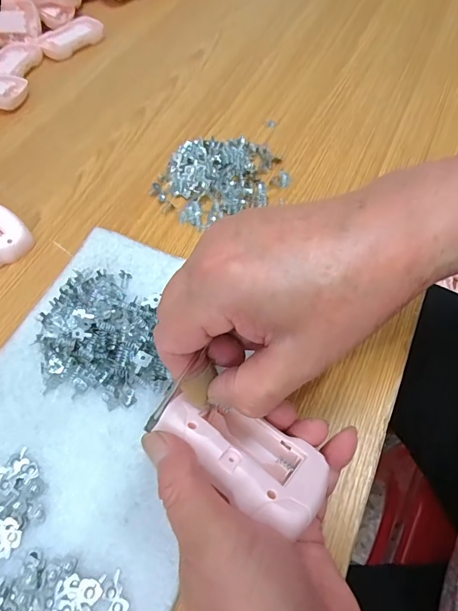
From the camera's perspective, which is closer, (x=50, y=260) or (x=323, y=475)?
(x=323, y=475)

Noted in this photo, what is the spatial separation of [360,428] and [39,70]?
58.7 cm

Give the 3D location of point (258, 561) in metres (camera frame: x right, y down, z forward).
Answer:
(0.011, 0.094, 0.150)

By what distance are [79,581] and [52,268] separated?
9.31 inches

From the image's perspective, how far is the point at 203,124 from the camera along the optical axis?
17.95 inches

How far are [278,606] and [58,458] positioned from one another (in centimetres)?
16.8

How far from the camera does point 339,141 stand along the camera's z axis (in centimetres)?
42.2

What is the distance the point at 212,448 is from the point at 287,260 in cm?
9.7

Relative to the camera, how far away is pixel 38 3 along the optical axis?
1.925 feet

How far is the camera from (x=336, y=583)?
187 millimetres

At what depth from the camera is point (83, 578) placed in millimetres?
218

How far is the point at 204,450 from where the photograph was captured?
192 mm

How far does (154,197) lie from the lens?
390mm

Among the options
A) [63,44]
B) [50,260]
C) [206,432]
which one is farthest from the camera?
[63,44]

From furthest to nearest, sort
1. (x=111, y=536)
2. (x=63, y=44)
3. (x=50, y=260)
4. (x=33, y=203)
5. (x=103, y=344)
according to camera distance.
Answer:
(x=63, y=44) → (x=33, y=203) → (x=50, y=260) → (x=103, y=344) → (x=111, y=536)

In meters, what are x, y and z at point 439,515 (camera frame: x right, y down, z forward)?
(0.231, 0.230, 0.447)

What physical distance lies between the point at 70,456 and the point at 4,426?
0.173 ft

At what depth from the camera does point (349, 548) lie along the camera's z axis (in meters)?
0.224

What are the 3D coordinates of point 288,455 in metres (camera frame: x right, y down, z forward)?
(0.030, 0.077, 0.209)

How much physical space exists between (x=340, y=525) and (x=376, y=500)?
2.624 ft

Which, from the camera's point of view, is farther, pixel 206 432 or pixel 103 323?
pixel 103 323

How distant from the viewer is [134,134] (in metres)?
0.441

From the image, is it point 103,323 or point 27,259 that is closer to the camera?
point 103,323
